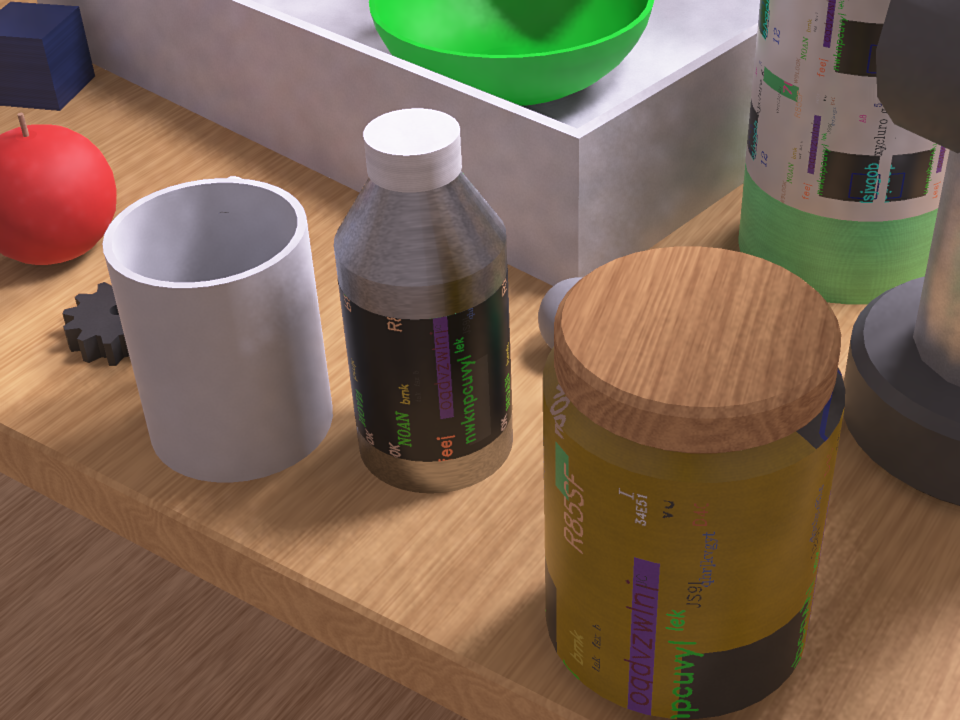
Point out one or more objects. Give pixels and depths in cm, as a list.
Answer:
- cube (42, 55): 70.2 cm
- jar (687, 476): 33.6 cm

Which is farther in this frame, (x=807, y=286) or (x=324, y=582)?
(x=324, y=582)

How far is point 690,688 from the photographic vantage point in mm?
384

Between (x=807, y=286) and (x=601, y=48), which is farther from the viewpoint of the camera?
(x=601, y=48)

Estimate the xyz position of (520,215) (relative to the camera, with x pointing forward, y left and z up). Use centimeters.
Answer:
(56.9, -1.7, 6.0)

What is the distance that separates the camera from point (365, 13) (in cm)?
79.7

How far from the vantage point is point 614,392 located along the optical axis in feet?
1.10

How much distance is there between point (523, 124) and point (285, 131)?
0.17 meters

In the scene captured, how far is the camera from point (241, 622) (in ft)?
5.18

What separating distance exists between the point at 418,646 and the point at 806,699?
0.12 meters

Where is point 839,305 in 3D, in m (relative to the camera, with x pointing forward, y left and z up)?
(0.557, -0.147, 0.022)

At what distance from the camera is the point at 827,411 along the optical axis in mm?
350

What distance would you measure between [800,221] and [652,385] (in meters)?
0.23

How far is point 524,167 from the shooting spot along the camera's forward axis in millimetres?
553

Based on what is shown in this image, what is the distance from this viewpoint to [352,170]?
638mm

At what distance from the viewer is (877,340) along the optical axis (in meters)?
0.48

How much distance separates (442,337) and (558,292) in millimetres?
95

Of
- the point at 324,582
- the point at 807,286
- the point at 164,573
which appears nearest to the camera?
the point at 807,286
